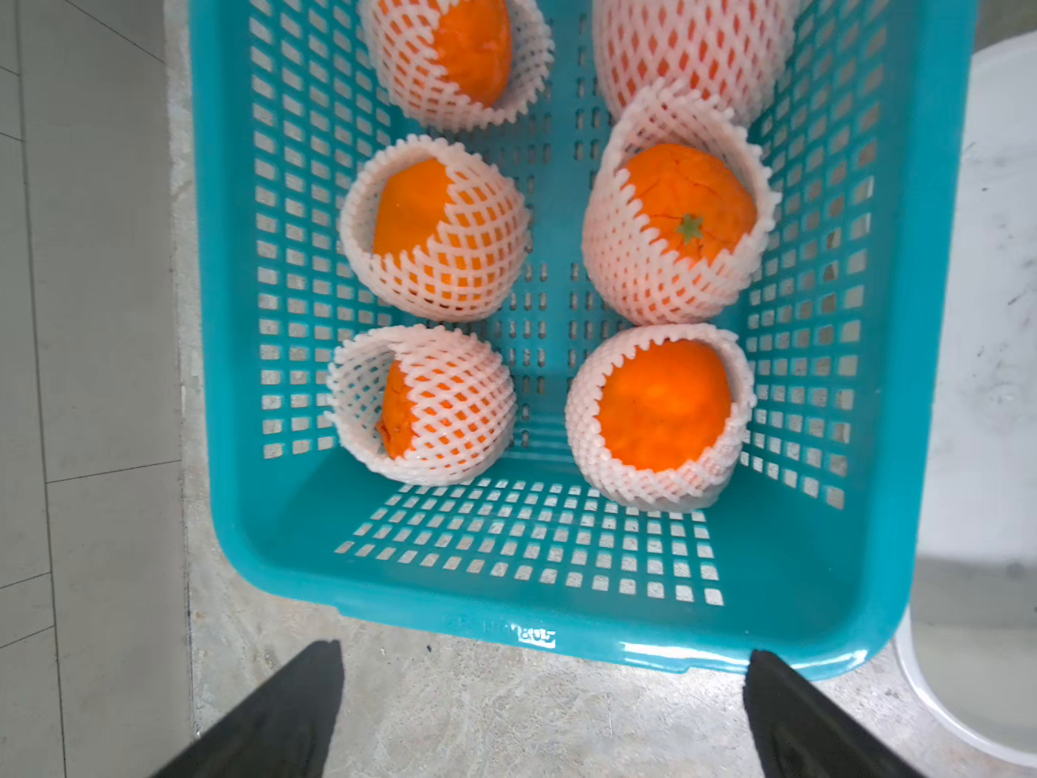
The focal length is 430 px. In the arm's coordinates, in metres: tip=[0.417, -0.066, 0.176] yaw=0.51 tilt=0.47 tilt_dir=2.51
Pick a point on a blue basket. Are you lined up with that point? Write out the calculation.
Blue basket: at (616, 640)
Spot straight below the gripper: (599, 508)
Gap right in the picture ≈ 0.012 m
Gap up in the picture ≈ -0.026 m
Picture right, in the arm's axes = (cos(yaw), sin(yaw)) = (cos(0.51), sin(0.51)) = (0.873, 0.488)
Picture up, in the arm's axes = (-sin(yaw), cos(yaw)) = (-0.488, 0.873)
Move = gap right × picture right + gap up × picture up = 0.012 × (0.873, 0.488) + (-0.026) × (-0.488, 0.873) = (0.023, -0.017) m
Goal = tip + move = (0.417, -0.066) + (0.023, -0.017) = (0.440, -0.083) m
Length of the move = √(0.023² + (-0.017)²) = 0.029 m
Lined up (within 0.02 m)? 0.029 ≥ 0.02, so no
